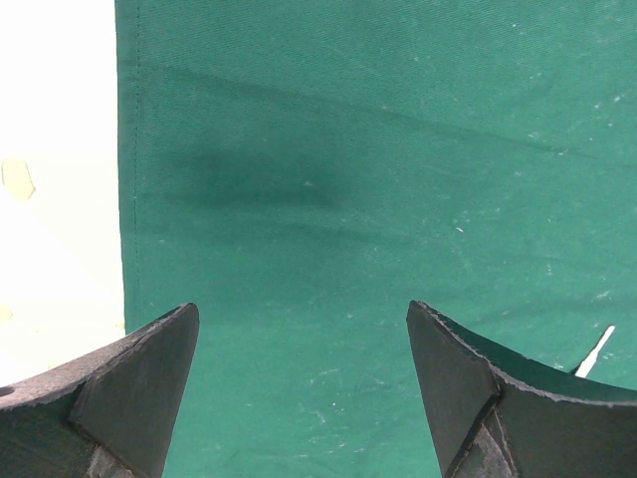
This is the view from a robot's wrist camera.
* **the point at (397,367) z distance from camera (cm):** 25.2
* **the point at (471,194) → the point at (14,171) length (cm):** 20.5
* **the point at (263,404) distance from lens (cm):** 25.2
